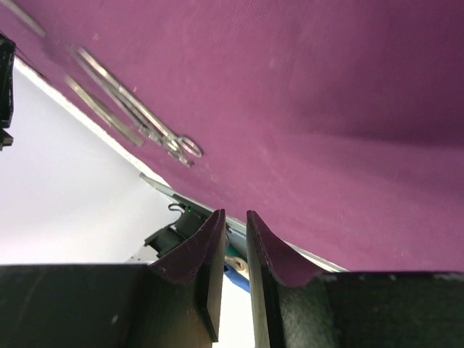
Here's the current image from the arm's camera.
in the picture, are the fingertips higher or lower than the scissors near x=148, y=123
The fingertips are lower in the picture.
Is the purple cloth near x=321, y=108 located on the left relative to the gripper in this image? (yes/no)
no
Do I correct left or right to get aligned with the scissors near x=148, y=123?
left
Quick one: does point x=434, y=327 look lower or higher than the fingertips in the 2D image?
In the 2D image, point x=434, y=327 appears lower than the fingertips.
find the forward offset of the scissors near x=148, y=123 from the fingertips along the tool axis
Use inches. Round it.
Around 6 in to go.
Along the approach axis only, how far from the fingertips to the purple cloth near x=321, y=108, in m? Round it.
About 0.02 m.
